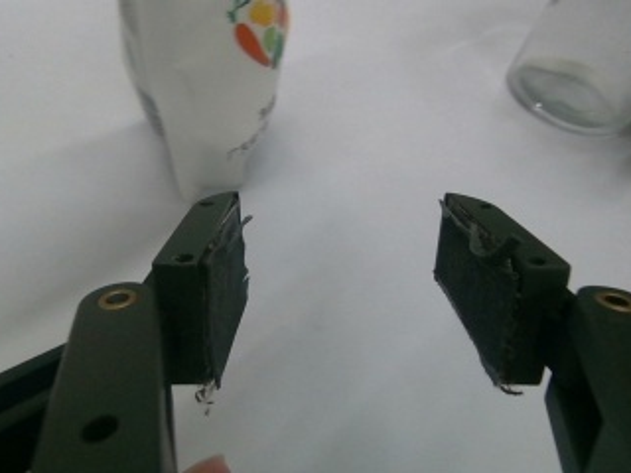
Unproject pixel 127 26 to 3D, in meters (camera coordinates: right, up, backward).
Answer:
(-0.058, 0.065, -0.130)

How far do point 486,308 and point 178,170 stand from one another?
0.121 m

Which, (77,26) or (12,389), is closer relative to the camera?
(12,389)

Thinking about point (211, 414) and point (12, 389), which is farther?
point (211, 414)

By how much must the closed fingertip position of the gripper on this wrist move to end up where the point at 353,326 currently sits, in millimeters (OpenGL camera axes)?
(5, -31, -46)

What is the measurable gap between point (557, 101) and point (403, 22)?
0.118 meters

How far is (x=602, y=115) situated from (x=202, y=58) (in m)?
0.225

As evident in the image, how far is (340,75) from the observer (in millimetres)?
248

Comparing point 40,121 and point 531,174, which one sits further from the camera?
point 531,174

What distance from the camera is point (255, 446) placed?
0.128 m

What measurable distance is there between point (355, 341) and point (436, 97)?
16.5 cm

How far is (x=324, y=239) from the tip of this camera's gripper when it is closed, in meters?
0.066

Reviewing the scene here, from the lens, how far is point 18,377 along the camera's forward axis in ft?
0.215

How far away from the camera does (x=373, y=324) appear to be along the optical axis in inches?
6.27

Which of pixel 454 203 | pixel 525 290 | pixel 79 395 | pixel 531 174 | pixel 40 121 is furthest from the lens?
pixel 531 174

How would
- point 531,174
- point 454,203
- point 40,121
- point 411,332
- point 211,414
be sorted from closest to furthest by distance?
point 454,203 → point 211,414 → point 411,332 → point 40,121 → point 531,174

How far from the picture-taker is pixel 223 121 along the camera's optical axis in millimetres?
157

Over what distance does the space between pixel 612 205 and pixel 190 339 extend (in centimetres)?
23.2

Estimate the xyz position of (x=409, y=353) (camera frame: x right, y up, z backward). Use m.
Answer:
(0.034, -0.042, -0.155)

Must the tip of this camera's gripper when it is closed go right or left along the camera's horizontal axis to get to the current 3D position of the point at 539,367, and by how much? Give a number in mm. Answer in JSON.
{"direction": "right", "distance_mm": 33}

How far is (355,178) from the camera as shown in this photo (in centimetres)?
20.2

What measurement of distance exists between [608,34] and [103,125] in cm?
25.0

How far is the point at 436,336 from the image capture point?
161mm

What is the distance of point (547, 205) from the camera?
0.704 ft

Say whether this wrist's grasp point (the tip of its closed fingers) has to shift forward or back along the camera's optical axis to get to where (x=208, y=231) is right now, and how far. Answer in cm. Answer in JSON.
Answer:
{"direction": "back", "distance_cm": 2.3}

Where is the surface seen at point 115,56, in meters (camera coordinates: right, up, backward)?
(-0.105, 0.095, -0.224)

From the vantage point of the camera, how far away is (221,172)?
0.572ft
